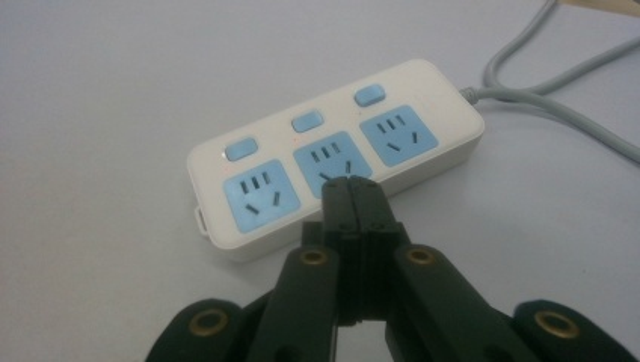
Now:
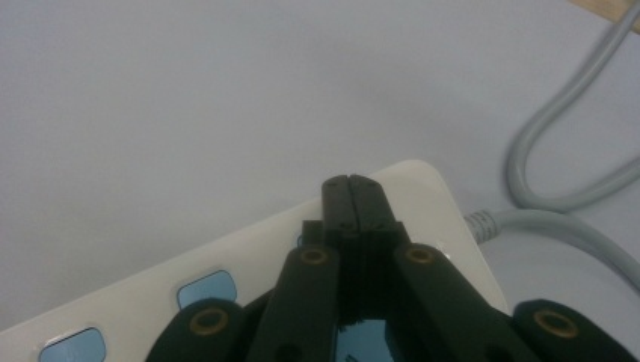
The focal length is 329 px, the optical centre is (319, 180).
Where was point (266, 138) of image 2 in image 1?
[329, 77]
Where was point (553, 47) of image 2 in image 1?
[508, 14]
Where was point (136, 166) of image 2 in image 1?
[255, 97]
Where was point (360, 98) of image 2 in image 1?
[383, 53]
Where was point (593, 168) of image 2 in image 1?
[549, 72]
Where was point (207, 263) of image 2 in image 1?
[305, 110]
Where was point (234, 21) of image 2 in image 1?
[304, 26]
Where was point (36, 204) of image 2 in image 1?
[203, 118]
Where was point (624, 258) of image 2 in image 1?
[578, 115]
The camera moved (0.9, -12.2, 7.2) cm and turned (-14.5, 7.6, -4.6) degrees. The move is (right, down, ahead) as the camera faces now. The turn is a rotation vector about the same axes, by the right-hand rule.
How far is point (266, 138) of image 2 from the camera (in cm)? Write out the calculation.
Match in image 1: (329, 77)
Lens distortion: small
Corrected for the turn = (329, 77) rotated by (14.5, -7.6, 4.6) degrees = (297, -26)
Disparity in y = -26 − 138 = -164 px
Pixels from centre = -26 − 180 = -206 px
Depth = (focal length × move down − pixels from centre × move ahead) / disparity = (329 × (-12.2) − (-206) × 7.2) / (-164) = (-4013.8 − (-1483.2)) / (-164) = -2530.6 / (-164) = 15.4 cm
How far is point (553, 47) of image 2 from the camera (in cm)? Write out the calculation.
Match in image 1: (508, 14)
Lens distortion: small
Corrected for the turn = (508, 14) rotated by (14.5, -7.6, 4.6) degrees = (497, -73)
Disparity in y = -73 − 47 = -120 px
Pixels from centre = -73 − 180 = -253 px
Depth = (focal length × move down − pixels from centre × move ahead) / disparity = (329 × (-12.2) − (-253) × 7.2) / (-120) = (-4013.8 − (-1821.6)) / (-120) = -2192.2 / (-120) = 18.3 cm
